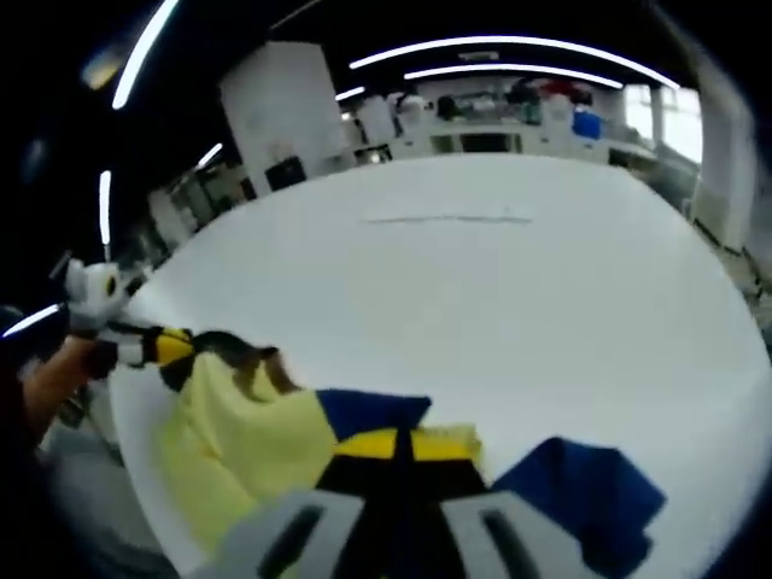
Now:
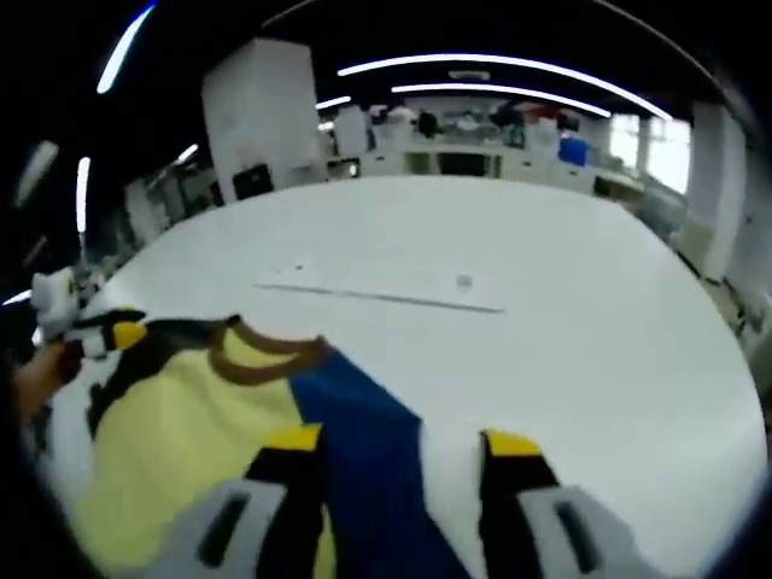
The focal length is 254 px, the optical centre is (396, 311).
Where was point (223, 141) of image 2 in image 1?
[251, 139]
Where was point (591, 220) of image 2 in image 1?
[594, 179]
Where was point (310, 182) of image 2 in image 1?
[341, 170]
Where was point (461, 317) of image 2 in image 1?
[508, 225]
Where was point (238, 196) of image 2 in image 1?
[272, 188]
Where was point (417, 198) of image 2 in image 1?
[460, 170]
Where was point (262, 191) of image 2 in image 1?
[294, 181]
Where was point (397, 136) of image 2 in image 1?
[422, 122]
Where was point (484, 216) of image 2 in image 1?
[512, 178]
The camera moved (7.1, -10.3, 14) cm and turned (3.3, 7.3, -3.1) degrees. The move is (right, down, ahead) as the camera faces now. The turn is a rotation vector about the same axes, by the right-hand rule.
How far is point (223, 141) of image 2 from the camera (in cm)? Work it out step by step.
In image 1: (251, 139)
Lens distortion: too large to triangulate
Depth by eye ≈ 177.1 cm
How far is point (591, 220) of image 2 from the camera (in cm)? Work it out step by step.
In image 1: (594, 179)
Lens distortion: too large to triangulate
Depth by eye ≈ 39.4 cm
